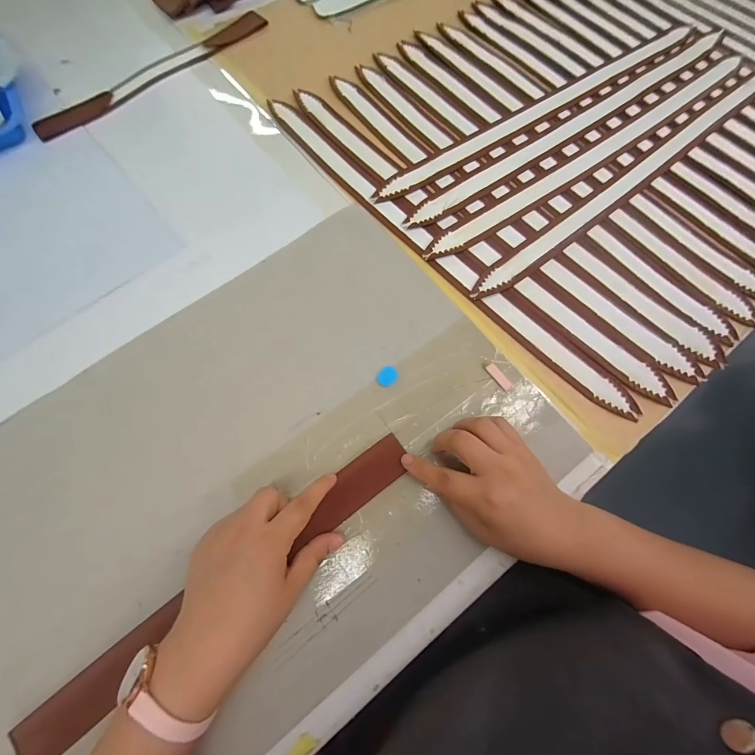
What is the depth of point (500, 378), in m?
0.338
